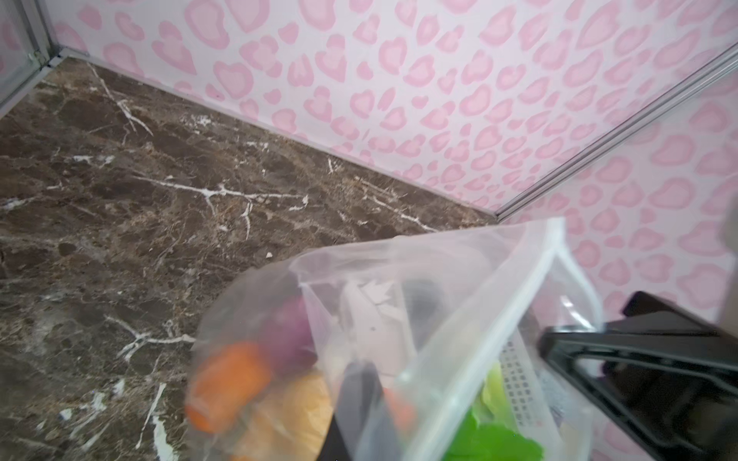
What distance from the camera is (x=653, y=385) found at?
0.452ft

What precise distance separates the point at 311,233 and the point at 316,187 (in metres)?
0.112

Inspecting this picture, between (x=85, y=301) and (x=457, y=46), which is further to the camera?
(x=457, y=46)

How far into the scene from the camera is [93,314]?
0.983ft

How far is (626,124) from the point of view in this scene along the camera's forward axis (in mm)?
658

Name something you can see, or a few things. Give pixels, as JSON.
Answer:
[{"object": "purple onion", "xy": [287, 331]}]

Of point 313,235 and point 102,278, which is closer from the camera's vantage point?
point 102,278

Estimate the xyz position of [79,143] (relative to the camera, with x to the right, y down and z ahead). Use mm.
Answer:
(-413, -119, 381)

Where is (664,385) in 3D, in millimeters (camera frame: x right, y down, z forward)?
(158, 75, 134)

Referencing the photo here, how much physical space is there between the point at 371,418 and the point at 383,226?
0.543 metres

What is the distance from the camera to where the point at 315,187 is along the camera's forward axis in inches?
22.18

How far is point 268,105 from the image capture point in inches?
22.65

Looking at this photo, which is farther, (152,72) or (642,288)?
(642,288)

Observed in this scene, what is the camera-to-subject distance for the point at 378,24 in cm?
47.1

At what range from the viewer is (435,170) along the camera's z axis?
30.24 inches

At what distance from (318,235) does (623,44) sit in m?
0.718

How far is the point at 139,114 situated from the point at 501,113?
75.4 cm

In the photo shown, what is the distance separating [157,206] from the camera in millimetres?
390
